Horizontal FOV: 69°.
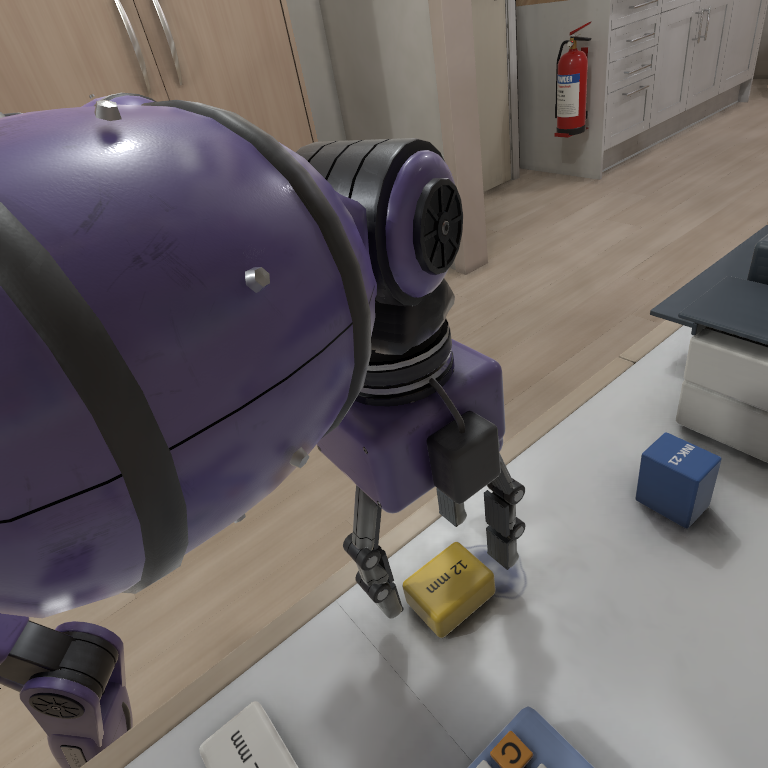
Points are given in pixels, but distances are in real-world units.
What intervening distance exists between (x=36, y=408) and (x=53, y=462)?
10mm

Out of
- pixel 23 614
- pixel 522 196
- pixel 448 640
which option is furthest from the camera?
pixel 522 196

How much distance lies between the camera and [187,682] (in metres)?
1.183

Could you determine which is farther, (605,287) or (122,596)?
(605,287)

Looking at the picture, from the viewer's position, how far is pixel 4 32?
1368 mm

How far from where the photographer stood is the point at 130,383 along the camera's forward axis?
0.341 ft

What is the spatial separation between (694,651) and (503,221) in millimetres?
2775

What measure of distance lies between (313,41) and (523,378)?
1784mm

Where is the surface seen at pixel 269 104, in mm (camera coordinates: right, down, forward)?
(-378, -923, 1830)

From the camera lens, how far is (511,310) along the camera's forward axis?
2173 millimetres

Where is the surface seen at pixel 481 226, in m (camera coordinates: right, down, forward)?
(0.426, -0.688, 2.421)

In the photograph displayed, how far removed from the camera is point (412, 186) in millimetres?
218

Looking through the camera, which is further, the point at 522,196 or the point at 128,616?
the point at 522,196

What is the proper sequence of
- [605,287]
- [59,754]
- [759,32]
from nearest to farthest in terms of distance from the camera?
[59,754] → [605,287] → [759,32]

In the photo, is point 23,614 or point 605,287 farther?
point 605,287

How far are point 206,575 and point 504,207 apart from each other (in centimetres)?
246.9

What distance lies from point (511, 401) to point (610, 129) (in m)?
2.110

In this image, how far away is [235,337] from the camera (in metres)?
0.121

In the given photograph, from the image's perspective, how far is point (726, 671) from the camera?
1.123ft

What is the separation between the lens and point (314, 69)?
248.7 centimetres

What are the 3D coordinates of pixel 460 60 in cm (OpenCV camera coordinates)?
(27.9, -118.0, 202.2)

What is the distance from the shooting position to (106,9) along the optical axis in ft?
4.833

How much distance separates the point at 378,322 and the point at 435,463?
7.8cm
